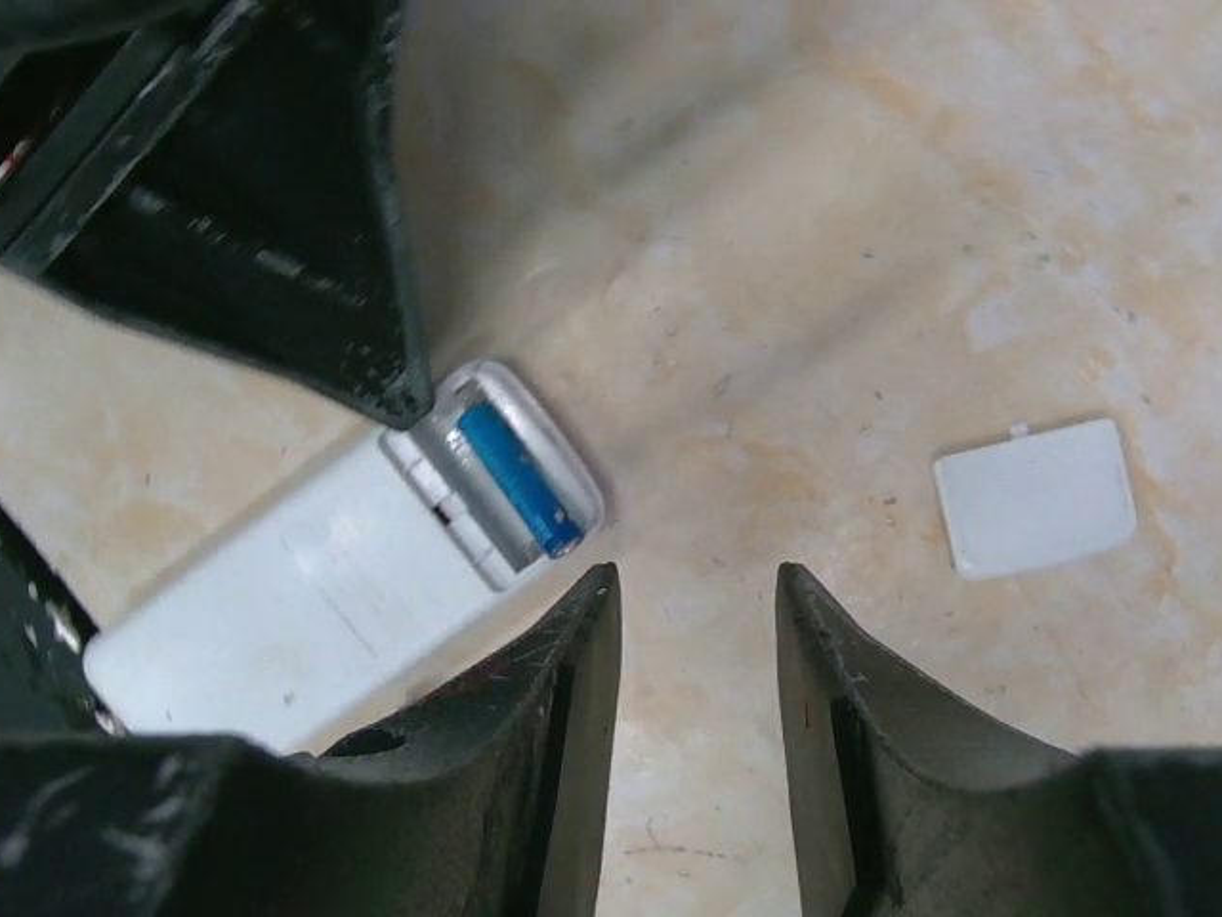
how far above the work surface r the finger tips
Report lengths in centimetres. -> Around 7.1 cm.
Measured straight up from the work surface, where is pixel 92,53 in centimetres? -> Around 9.2 cm.
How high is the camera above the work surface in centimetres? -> Around 21.5 cm.
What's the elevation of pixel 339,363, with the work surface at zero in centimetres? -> Around 3.8 cm.
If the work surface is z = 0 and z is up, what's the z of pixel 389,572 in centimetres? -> Around 1.7 cm.
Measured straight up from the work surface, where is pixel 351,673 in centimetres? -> Around 1.8 cm.
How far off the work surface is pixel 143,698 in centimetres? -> Around 1.8 cm.
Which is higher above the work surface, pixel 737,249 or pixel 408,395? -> Pixel 408,395.
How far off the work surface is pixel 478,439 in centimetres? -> Around 1.5 cm.
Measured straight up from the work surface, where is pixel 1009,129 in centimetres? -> Around 0.0 cm.
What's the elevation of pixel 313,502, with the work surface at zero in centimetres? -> Around 1.7 cm.
